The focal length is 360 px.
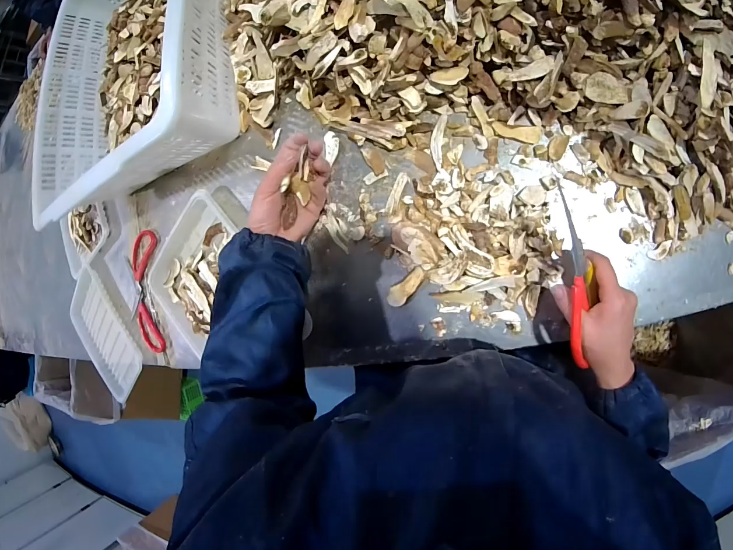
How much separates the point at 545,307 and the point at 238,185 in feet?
1.425

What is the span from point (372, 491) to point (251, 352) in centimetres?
20.7

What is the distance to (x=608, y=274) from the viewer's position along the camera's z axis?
0.933 ft

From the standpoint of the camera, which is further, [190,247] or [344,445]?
[190,247]

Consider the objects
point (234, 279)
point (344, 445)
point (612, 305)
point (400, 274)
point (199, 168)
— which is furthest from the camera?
point (199, 168)

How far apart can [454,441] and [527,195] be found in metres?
0.273

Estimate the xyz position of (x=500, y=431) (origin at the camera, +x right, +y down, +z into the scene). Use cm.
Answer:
(8.9, 10.5, 21.3)

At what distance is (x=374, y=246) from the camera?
0.423 meters

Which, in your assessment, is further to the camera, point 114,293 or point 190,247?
point 114,293

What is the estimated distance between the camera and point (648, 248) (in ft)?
1.072

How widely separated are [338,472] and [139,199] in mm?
588

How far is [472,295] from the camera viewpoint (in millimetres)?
395

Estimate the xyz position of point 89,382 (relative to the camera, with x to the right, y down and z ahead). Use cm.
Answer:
(-103.6, 40.0, 100.1)

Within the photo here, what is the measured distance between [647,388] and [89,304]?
39.54 inches

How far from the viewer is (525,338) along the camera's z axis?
0.385 m

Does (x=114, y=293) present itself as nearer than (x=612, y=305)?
No

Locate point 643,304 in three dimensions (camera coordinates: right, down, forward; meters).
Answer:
(0.332, 0.036, 0.336)

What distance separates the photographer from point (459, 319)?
40.7cm

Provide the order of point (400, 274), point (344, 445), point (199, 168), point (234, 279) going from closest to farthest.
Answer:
point (344, 445), point (234, 279), point (400, 274), point (199, 168)

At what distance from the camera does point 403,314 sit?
0.431 meters

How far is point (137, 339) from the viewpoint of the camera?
1.912ft

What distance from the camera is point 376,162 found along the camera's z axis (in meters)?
0.408

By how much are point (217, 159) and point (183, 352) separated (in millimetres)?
318
